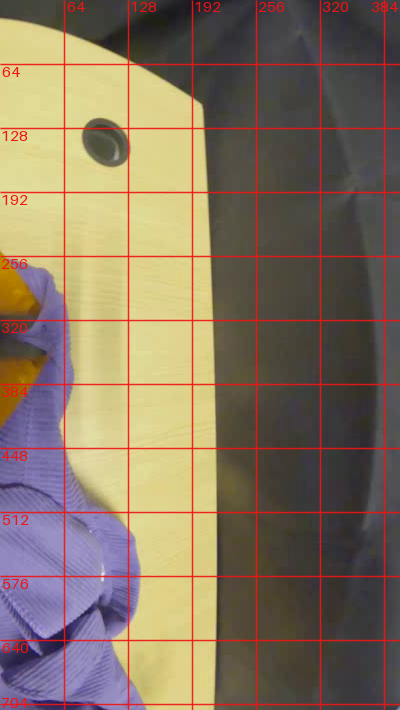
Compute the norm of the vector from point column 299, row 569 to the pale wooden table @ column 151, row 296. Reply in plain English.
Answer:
Between point column 299, row 569 and the pale wooden table @ column 151, row 296, the distance is 36.1 cm.
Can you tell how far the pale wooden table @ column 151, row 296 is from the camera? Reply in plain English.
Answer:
The depth of the pale wooden table @ column 151, row 296 is 33.2 cm.
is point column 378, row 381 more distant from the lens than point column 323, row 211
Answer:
no
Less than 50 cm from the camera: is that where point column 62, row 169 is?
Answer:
yes
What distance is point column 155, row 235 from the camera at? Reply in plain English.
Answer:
The camera sees point column 155, row 235 at a depth of 34.0 cm.
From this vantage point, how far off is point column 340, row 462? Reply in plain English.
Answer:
The range from the camera to point column 340, row 462 is 25.9 cm.
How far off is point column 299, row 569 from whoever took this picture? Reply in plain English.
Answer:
The image puts point column 299, row 569 at a depth of 28.5 cm.
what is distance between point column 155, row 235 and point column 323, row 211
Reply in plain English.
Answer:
The vector from point column 155, row 235 to point column 323, row 211 has a length of 20.9 cm.
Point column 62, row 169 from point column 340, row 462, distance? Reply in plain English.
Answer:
The estimated distance from point column 340, row 462 to point column 62, row 169 is 40.8 cm.
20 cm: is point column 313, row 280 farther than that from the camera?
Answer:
yes
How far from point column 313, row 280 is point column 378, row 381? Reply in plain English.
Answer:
Measured point to point, point column 378, row 381 and point column 313, row 280 are 11.8 cm apart.
